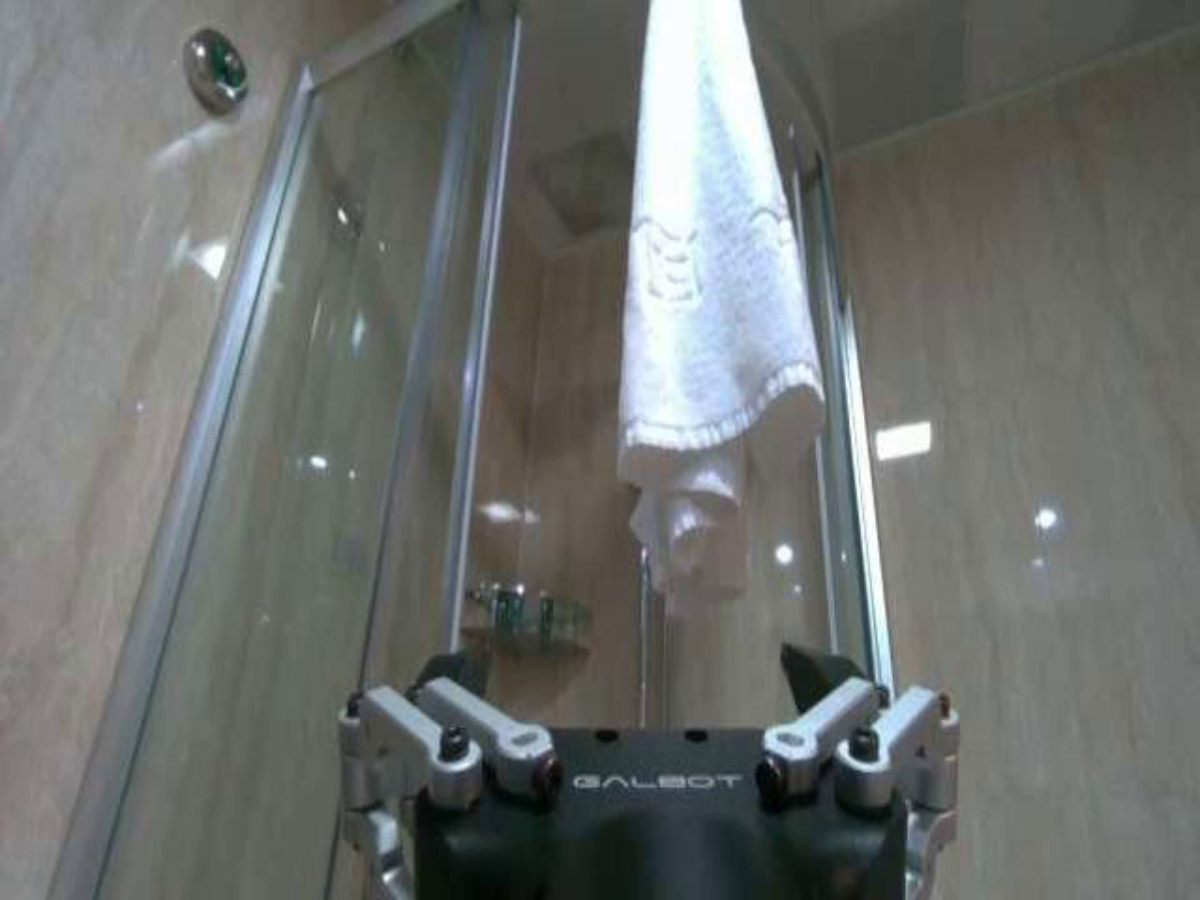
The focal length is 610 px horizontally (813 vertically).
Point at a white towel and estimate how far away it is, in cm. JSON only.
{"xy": [722, 398], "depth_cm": 58.0}
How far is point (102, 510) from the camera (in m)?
0.743
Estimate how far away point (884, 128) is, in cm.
150.2
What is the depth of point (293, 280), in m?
0.993
